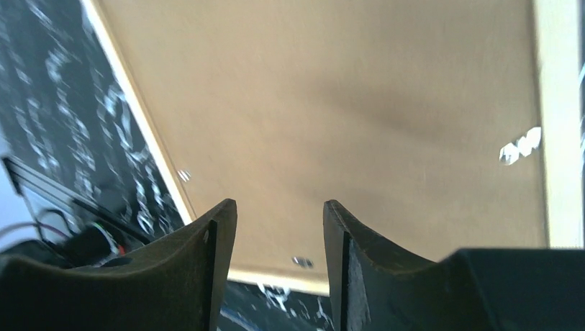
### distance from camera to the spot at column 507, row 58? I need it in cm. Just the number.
16

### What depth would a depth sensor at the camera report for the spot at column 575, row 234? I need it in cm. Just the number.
17

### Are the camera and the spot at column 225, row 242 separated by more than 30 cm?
Nope

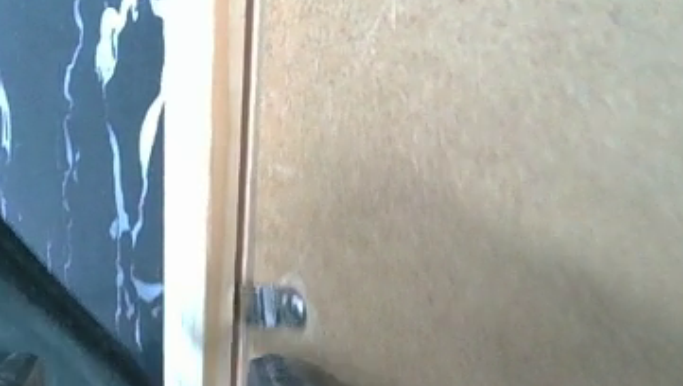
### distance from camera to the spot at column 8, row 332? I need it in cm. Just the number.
16

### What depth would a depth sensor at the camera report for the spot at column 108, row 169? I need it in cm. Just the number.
22

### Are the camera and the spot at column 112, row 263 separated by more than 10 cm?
Yep

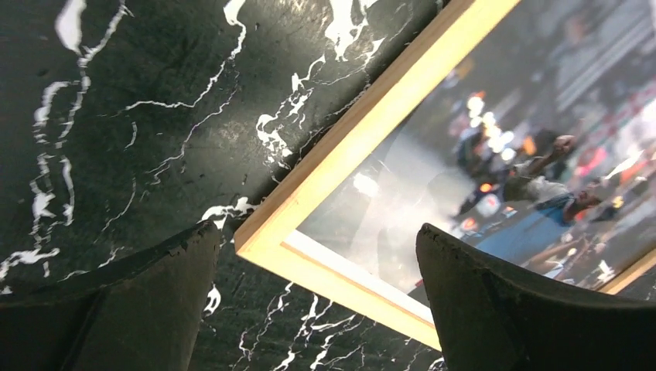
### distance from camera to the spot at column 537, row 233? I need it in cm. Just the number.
31

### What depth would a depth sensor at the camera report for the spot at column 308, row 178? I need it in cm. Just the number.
20

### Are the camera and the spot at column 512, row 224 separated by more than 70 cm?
Nope

